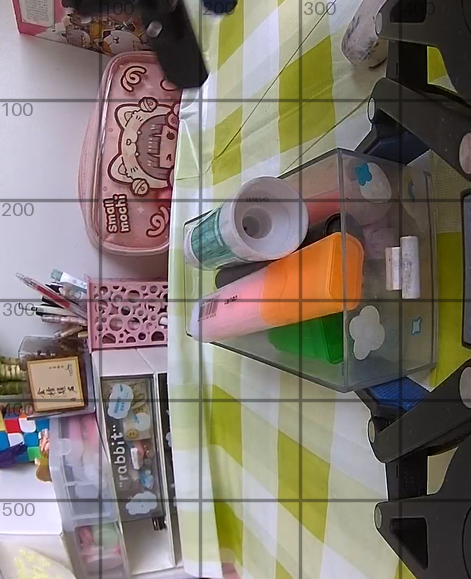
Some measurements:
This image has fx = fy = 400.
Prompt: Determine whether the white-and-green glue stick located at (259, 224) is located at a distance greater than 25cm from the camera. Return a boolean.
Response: False

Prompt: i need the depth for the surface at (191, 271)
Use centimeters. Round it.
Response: Approx. 34cm

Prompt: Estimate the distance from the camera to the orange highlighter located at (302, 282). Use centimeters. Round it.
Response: Approx. 13cm

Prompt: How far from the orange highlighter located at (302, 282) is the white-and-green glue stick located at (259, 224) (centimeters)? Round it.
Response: Approx. 3cm

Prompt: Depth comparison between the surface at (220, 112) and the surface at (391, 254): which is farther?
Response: The surface at (220, 112)

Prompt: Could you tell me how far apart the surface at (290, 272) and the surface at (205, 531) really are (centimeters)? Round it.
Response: Approx. 28cm

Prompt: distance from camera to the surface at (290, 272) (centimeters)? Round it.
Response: Approx. 13cm

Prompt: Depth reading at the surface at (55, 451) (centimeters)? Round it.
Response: Approx. 31cm

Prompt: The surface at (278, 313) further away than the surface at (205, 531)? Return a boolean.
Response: False

